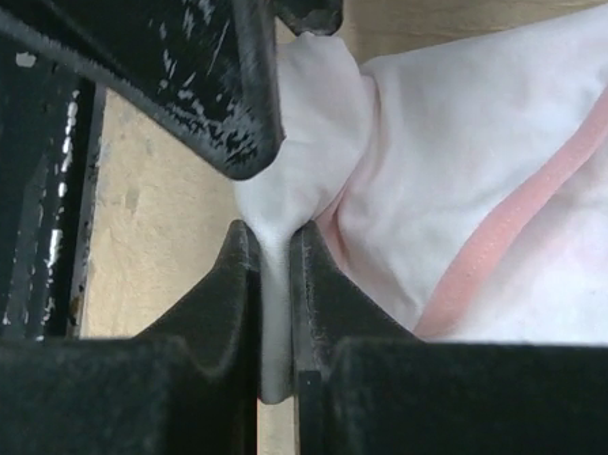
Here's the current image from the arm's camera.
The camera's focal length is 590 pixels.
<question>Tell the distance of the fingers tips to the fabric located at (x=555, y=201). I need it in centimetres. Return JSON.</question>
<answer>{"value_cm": 6.7}</answer>
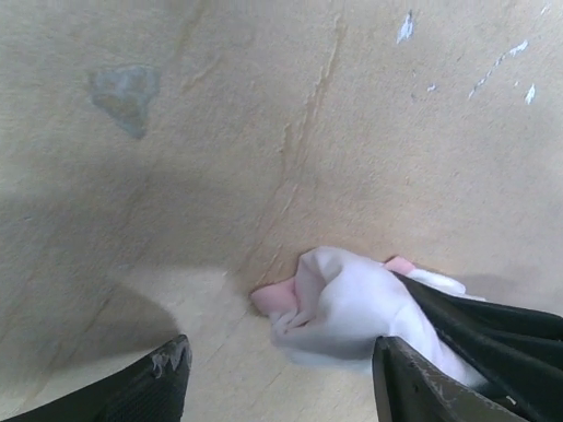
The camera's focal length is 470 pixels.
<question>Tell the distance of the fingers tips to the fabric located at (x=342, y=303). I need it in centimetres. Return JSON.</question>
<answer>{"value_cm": 2.2}</answer>
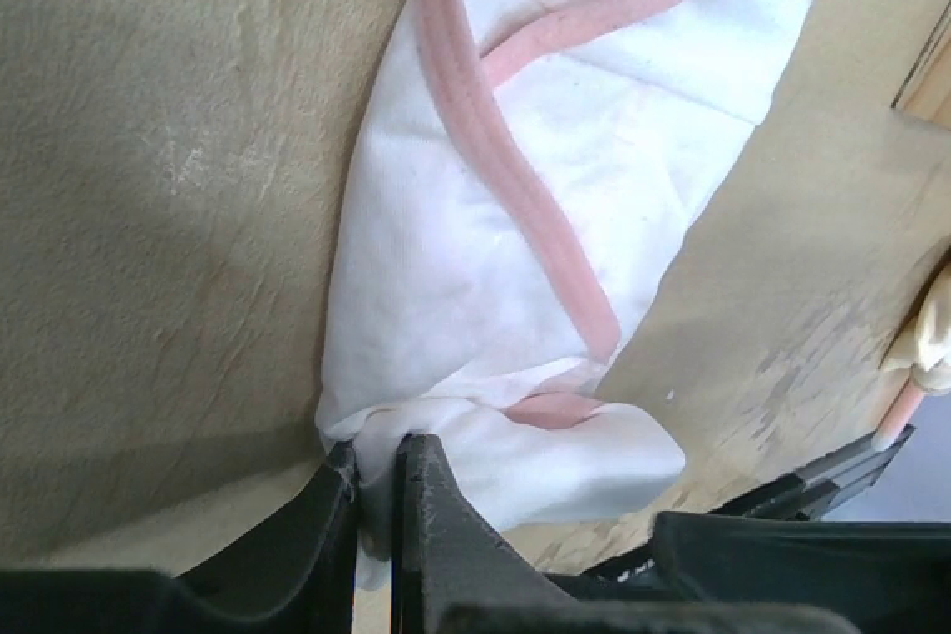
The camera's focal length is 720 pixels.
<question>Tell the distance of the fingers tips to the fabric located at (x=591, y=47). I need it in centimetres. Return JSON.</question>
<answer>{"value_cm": 8.6}</answer>
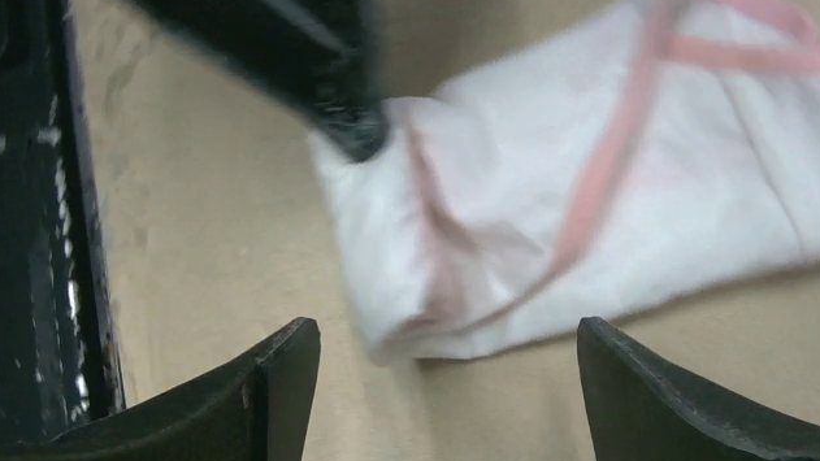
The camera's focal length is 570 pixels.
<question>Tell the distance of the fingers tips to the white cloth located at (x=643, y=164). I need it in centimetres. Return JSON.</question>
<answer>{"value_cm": 8.9}</answer>
